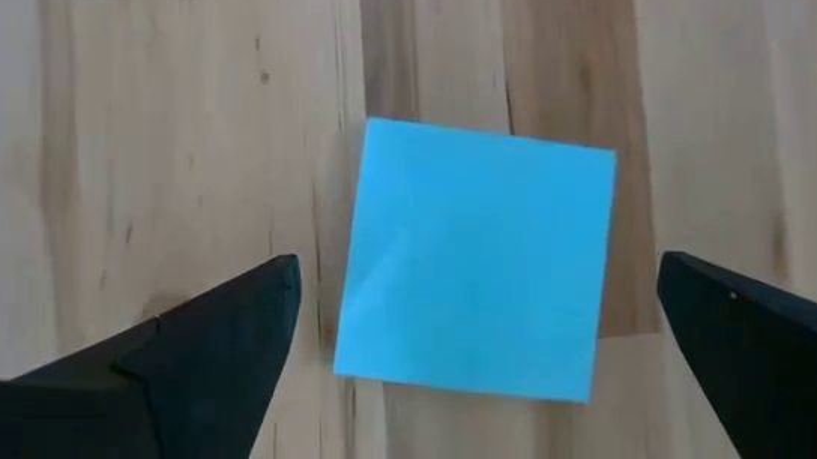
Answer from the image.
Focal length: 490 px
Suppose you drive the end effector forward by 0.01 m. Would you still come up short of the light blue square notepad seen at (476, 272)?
Yes.
